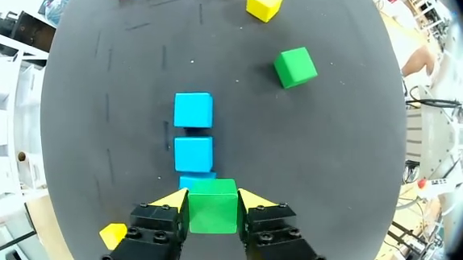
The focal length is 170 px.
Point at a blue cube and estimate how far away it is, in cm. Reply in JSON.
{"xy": [193, 106], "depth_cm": 14.4}
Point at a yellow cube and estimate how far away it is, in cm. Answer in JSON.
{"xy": [264, 0], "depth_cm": 13.6}
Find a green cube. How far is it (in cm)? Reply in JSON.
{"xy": [295, 68], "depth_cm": 13.5}
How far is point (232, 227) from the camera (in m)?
0.09
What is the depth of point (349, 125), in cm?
15.5
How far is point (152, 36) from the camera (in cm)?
18.1
